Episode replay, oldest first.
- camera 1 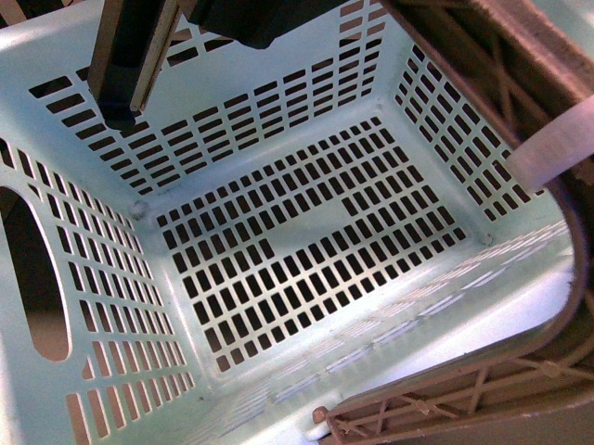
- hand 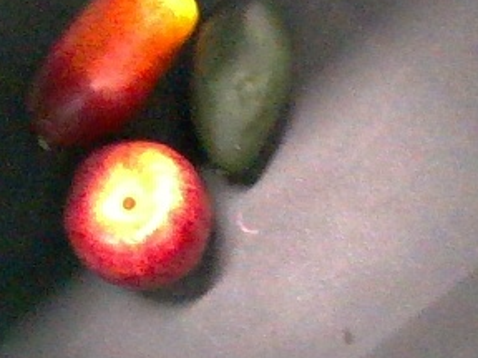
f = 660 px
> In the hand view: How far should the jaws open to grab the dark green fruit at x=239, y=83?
56 mm
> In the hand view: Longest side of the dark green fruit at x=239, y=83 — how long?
101 mm
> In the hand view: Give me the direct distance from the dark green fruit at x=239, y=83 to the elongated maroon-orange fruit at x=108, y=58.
76 mm
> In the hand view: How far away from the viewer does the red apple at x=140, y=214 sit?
327 mm
